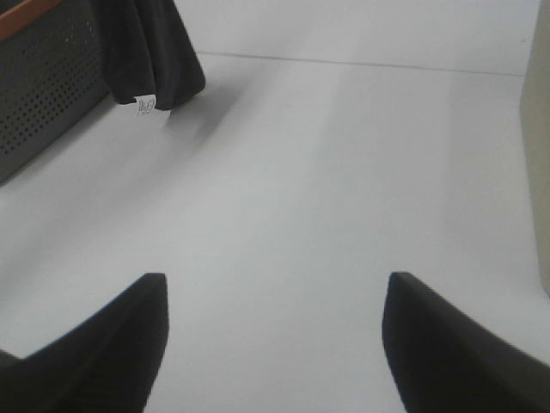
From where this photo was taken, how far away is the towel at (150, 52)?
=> 499 millimeters.
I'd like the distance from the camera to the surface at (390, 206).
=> 457 millimeters.
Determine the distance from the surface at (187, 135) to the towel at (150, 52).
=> 124 millimeters.
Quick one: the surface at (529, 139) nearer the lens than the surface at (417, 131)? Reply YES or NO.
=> YES.
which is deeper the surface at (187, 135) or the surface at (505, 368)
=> The surface at (187, 135).
